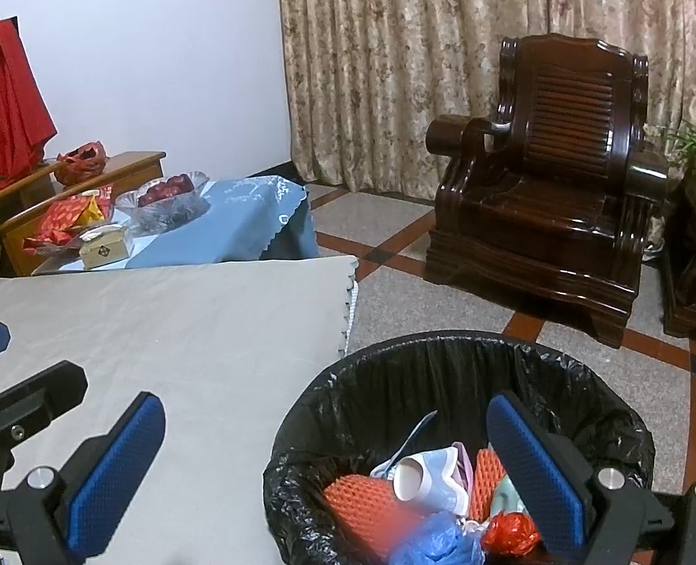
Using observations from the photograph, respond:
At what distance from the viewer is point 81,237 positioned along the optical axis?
2.470 ft

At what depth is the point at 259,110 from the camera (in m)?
2.432

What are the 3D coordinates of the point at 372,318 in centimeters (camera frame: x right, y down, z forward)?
(8.4, 12.5, 136.2)

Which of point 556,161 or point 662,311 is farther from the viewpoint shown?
point 556,161

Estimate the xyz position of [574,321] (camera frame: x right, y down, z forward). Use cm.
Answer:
(80.6, 13.4, 123.1)

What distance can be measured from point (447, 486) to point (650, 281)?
162.9cm

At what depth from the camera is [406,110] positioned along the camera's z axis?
2.133 metres

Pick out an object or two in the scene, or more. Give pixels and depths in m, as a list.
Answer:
- dark wooden armchair [544,188]: 1.421 m
- beige cloth [165,329]: 0.556 m
- blue cloth [230,233]: 0.862 m
- white paper cup [409,480]: 0.367 m
- blue plastic bag [432,555]: 0.297 m
- black bag [390,368]: 0.444 m

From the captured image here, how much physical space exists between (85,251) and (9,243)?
0.803 metres

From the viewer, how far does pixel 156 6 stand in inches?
62.89

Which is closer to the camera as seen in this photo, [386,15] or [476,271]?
[476,271]

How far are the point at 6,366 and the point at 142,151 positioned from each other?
1.555 metres

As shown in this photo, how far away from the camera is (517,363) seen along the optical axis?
0.420m

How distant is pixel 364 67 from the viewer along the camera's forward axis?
2.126 meters

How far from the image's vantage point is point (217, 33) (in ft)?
6.467

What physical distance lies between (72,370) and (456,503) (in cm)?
37.6

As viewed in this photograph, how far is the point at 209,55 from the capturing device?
1.995m

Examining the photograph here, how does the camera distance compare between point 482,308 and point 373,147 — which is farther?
point 373,147
